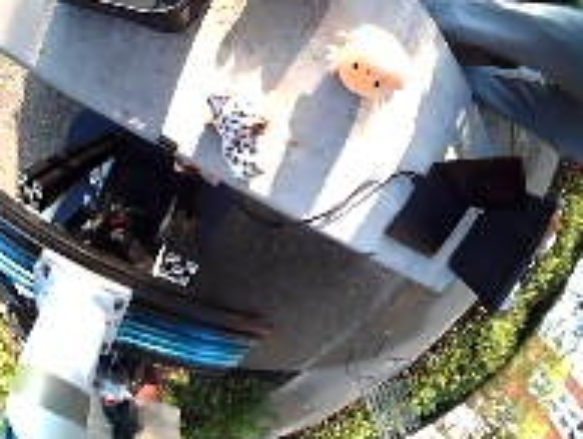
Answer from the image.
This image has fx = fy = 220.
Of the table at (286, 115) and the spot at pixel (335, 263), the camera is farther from the spot at pixel (335, 263).
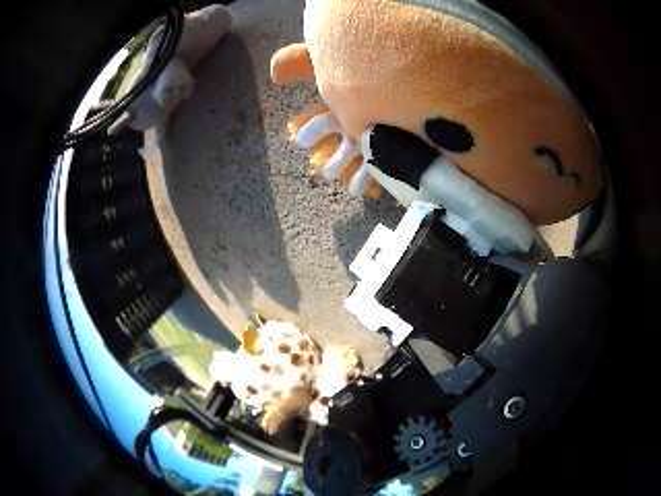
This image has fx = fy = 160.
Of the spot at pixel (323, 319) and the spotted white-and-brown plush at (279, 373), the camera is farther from the spot at pixel (323, 319).
